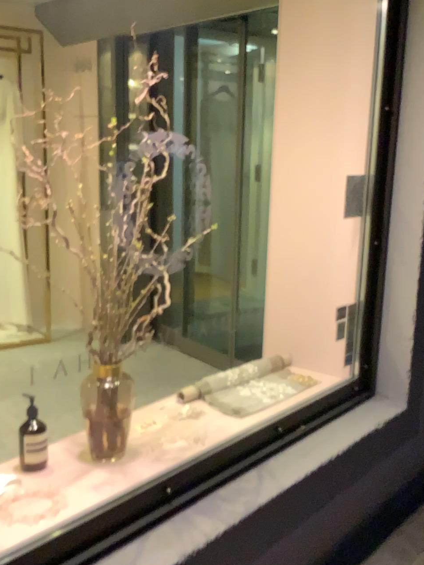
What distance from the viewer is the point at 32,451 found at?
79.0 inches

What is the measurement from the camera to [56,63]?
4646 mm

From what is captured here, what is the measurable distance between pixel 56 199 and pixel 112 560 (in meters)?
1.11

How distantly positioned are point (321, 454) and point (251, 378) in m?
0.51

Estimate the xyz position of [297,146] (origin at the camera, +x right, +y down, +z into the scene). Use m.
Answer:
(0.33, -0.52, 2.74)

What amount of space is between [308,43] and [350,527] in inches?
69.5

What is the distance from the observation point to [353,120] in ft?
8.67

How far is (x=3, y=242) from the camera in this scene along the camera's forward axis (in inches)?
186

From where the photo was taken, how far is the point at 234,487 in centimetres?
197

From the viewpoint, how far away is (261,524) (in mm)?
1951

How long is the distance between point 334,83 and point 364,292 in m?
0.80

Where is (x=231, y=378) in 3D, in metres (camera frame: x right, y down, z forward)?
(0.07, 0.36, 2.63)

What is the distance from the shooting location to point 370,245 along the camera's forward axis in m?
2.71

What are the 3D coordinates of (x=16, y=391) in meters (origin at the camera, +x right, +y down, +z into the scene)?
(-1.06, 0.60, 3.89)

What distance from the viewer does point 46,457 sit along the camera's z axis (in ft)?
6.72

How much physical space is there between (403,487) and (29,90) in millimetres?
3364

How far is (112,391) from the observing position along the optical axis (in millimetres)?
1996

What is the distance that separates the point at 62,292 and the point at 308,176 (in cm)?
266
